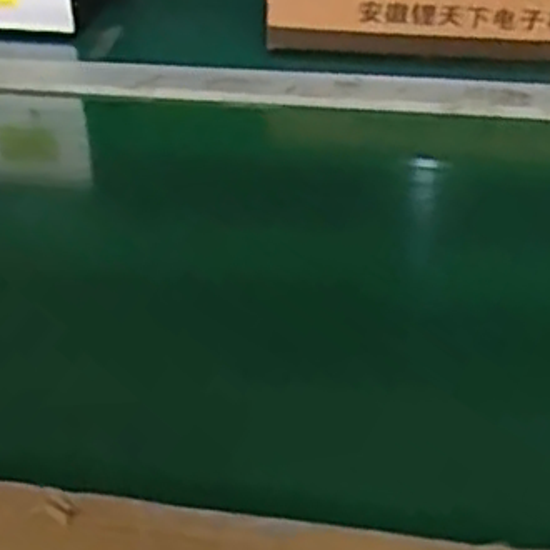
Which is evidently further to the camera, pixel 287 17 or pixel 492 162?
pixel 492 162

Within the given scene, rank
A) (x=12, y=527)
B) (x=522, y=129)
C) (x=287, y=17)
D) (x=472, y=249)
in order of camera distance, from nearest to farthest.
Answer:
(x=12, y=527), (x=287, y=17), (x=522, y=129), (x=472, y=249)

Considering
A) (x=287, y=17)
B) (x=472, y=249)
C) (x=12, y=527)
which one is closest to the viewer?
(x=12, y=527)

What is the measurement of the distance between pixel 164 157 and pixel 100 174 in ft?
0.23

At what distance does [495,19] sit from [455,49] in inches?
1.52

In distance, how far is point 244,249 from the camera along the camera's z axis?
997 millimetres

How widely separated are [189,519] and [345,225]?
0.60 metres

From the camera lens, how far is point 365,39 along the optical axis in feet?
2.61

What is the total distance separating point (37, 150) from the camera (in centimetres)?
96.3

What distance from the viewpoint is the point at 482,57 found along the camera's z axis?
2.618 feet

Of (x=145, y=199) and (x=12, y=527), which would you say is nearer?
(x=12, y=527)

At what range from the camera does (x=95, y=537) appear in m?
0.42

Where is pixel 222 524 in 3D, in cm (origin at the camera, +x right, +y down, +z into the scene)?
(-2.3, 10.9, 42.1)

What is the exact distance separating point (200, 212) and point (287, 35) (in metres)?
0.23

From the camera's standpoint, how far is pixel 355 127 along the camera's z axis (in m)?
0.93

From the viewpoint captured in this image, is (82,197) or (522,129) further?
(82,197)

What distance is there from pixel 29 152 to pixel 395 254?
39.3 centimetres

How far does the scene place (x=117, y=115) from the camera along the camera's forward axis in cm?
88.2

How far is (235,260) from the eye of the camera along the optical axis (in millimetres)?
1014

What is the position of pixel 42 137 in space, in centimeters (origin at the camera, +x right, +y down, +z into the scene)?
(-23.7, -14.0, 95.7)

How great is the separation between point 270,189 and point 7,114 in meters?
0.27

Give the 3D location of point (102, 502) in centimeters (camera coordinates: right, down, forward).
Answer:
(-7.8, 10.3, 43.2)

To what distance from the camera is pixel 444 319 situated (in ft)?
3.41
